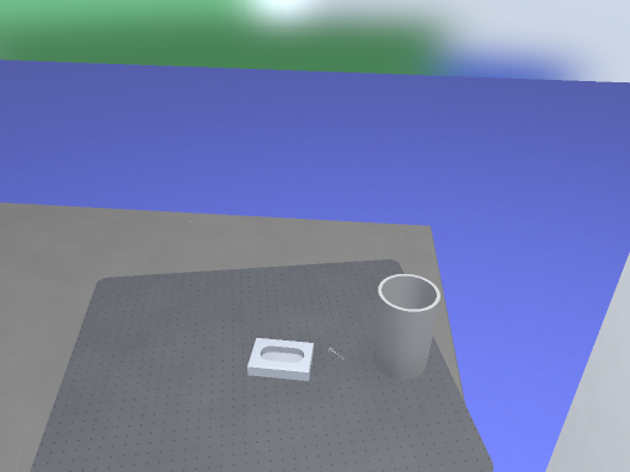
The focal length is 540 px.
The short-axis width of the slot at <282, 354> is 2.2cm.
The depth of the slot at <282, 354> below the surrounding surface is 0.9cm.
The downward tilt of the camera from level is 32°.
